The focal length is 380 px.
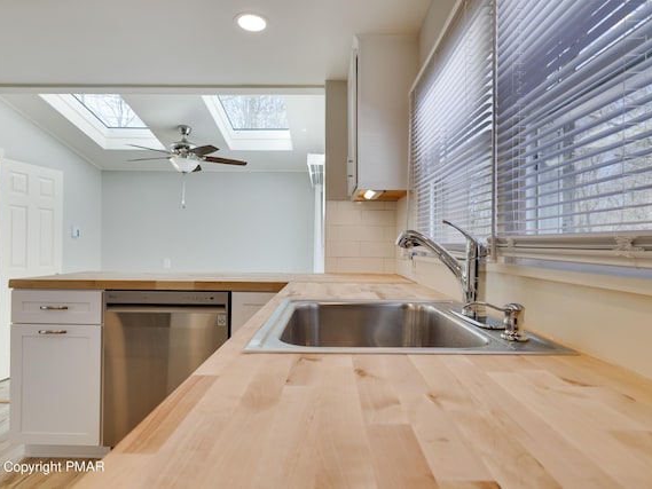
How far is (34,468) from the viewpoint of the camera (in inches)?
74.3

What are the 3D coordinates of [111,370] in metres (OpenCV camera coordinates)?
(-1.08, 0.63, 1.88)

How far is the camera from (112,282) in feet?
6.27

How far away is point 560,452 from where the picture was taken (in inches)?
15.0

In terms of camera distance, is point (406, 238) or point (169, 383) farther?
point (169, 383)

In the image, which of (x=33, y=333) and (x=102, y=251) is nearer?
(x=33, y=333)

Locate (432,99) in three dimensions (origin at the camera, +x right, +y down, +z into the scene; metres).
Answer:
(0.48, -0.65, 1.68)

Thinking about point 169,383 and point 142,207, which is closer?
point 169,383

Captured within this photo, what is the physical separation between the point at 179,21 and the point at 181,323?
5.20 feet

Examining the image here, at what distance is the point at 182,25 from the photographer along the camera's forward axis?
202 centimetres

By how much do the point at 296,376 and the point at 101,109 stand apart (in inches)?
194

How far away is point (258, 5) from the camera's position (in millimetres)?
1857

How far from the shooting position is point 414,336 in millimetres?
1272

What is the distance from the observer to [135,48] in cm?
224

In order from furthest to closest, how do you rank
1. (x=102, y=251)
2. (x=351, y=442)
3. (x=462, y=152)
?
(x=102, y=251)
(x=462, y=152)
(x=351, y=442)

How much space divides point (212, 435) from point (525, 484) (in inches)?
12.1

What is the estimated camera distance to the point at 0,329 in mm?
3380

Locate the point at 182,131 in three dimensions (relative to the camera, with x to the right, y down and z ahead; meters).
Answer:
(-1.60, -1.27, 4.20)

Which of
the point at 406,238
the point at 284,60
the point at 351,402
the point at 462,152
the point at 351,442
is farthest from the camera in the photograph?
the point at 284,60

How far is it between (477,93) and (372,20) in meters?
1.04

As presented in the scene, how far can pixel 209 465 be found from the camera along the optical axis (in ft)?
1.15

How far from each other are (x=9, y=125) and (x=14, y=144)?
18cm

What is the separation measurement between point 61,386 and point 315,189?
3902 mm
